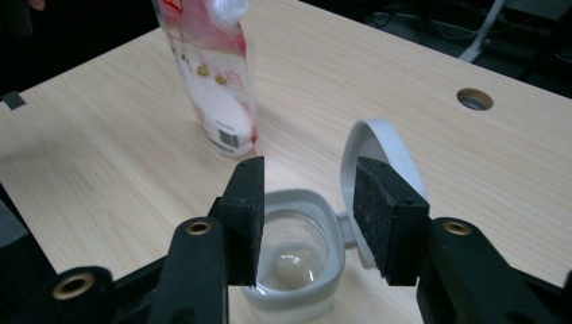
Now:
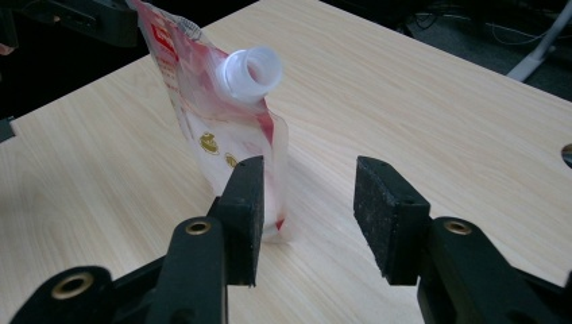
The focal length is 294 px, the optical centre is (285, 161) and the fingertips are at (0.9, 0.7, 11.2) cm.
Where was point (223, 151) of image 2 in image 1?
[213, 74]
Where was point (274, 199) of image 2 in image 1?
[249, 114]
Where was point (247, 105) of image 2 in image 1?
[230, 28]
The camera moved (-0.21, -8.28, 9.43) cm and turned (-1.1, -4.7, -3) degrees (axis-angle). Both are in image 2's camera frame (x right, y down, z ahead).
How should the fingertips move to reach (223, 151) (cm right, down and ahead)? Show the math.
Same point in image 1: (213, 74)
Lens distortion: small
With the camera's turn undone = (213, 74) rotated by (1.1, 4.7, 3) degrees = (242, 66)
Shift in y = 66 − 151 = -85 px
Pixels from centre = 66 − 161 = -95 px
Depth = (focal length × move down − pixels from centre × move ahead) ÷ shift = (294 × (-8.28) − (-95) × 9.43) ÷ (-85) = (-2434.32 − (-895.85)) ÷ (-85) = -1538.47 ÷ (-85) = 18.1 cm
Right of the camera = (x − centre x) × depth ÷ focal length = (223 − 285) × 18.1 ÷ 294 = -3.8 cm
Down from the camera = (y − centre y) × depth ÷ focal length = (151 − 161) × 18.1 ÷ 294 = -0.6 cm
From the fingertips = (right, down, depth) − fingertips = (-3.8, -0.6, 18.1) − (0.9, 0.7, 11.2) = (-4.7, -1.3, 6.9) cm
Would closing now pinch that exact spot? no
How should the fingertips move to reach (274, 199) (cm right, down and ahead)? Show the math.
Same point in image 1: (249, 114)
Lens distortion: small
With the camera's turn undone = (249, 114) rotated by (1.1, 4.7, 3) degrees = (276, 107)
Shift in y = 107 − 199 = -92 px
Pixels from centre = 107 − 161 = -54 px
Depth = (focal length × move down − pixels from centre × move ahead) ÷ shift = (294 × (-8.28) − (-54) × 9.43) ÷ (-92) = (-2434.32 − (-509.22)) ÷ (-92) = -1925.1 ÷ (-92) = 20.9 cm
Right of the camera = (x − centre x) × depth ÷ focal length = (274 − 285) × 20.9 ÷ 294 = -0.8 cm
Down from the camera = (y − centre y) × depth ÷ focal length = (199 − 161) × 20.9 ÷ 294 = 2.7 cm
From the fingertips = (right, down, depth) − fingertips = (-0.8, 2.7, 20.9) − (0.9, 0.7, 11.2) = (-1.7, 2.0, 9.7) cm
Would closing now pinch that exact spot? no
